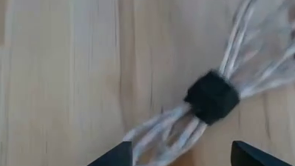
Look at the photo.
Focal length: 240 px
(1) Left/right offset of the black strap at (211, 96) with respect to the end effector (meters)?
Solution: right: 0.013 meters
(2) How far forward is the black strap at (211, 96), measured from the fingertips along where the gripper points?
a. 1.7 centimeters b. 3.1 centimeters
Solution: a.
